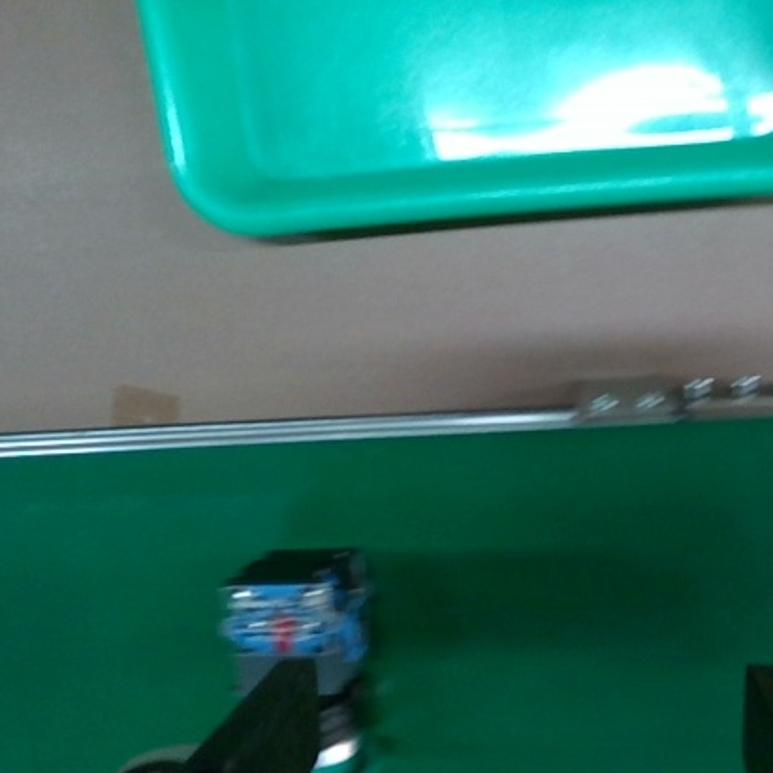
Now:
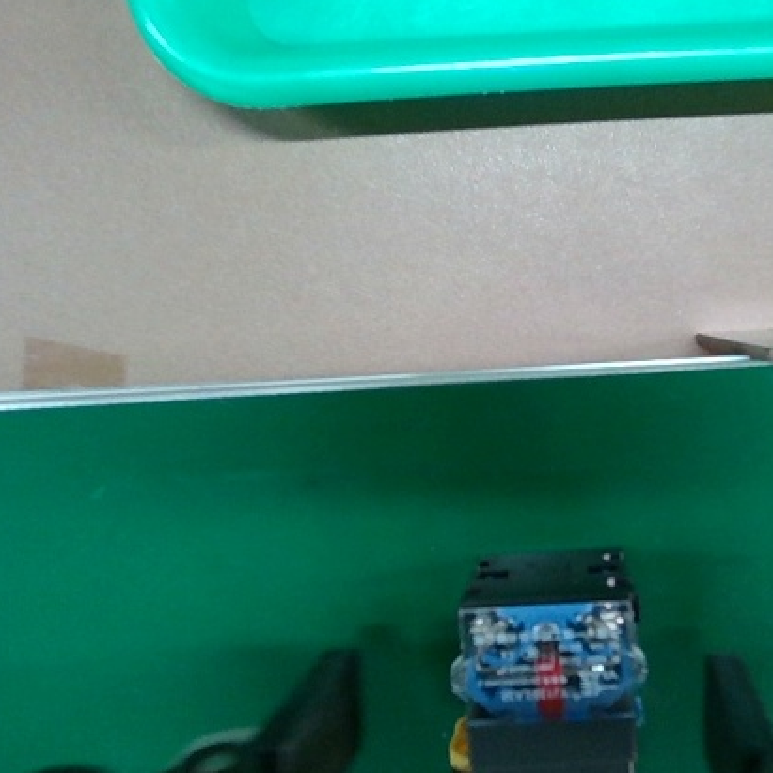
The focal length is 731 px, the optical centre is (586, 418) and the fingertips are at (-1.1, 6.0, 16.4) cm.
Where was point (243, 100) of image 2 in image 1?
[246, 229]
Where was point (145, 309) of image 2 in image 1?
[191, 365]
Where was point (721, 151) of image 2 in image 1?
[592, 245]
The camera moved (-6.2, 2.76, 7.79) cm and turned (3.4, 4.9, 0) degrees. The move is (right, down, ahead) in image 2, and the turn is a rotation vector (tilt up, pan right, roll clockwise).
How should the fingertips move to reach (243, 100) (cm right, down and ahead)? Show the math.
Match in image 1: (246, 229)
Lens distortion: small
With the camera's turn undone = (246, 229) rotated by (-3.4, -4.9, 0) degrees = (172, 267)
Disparity in y = 267 - 100 = 167 px
Pixels from centre = 267 - 418 = -151 px
Depth = (focal length * move down - pixels from centre * move ahead) / disparity = (731 * 2.76 - (-151) * 7.79) / 167 = (2017.56 - (-1176.29)) / 167 = 3193.85 / 167 = 19.1 cm
Right of the camera: about -9.1 cm
Down from the camera: about -8.5 cm
Offset = (right, down, depth) - fingertips = (-9.1, -8.5, 19.1) - (-1.1, 6.0, 16.4) = (-8.0, -14.5, 2.7) cm
Is that point where the fingertips would close? no
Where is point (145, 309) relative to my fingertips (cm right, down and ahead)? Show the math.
Match in image 1: (191, 365)
Lens distortion: small
With the camera's turn undone = (191, 365) rotated by (-3.4, -4.9, 0) degrees = (107, 407)
Disparity in y = 407 - 309 = 98 px
Pixels from centre = 407 - 418 = -11 px
Depth = (focal length * move down - pixels from centre * move ahead) / disparity = (731 * 2.76 - (-11) * 7.79) / 98 = (2017.56 - (-85.69)) / 98 = 2103.25 / 98 = 21.5 cm
Right of the camera: about -13.1 cm
Down from the camera: about -3.3 cm
Offset = (right, down, depth) - fingertips = (-13.1, -3.3, 21.5) - (-1.1, 6.0, 16.4) = (-12.0, -9.3, 5.1) cm
Is that point where the fingertips would close? no
